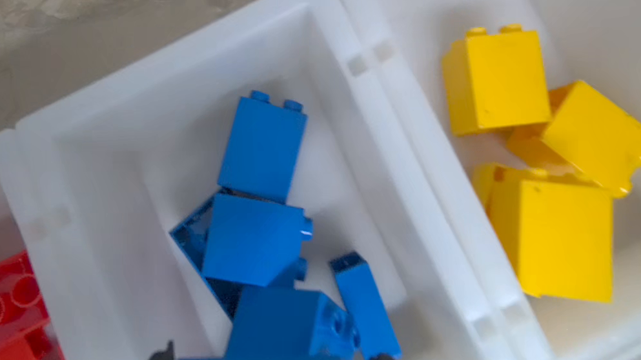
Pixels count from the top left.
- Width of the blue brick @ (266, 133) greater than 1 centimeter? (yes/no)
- Yes
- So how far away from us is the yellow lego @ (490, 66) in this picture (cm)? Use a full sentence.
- From the lens, the yellow lego @ (490, 66) is about 18.6 centimeters away.
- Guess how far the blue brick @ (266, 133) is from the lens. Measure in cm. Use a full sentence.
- In this image, the depth of the blue brick @ (266, 133) is roughly 18.9 centimeters.
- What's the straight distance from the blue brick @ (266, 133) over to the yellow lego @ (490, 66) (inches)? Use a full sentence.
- The direct distance between the blue brick @ (266, 133) and the yellow lego @ (490, 66) works out to 3.9 inches.
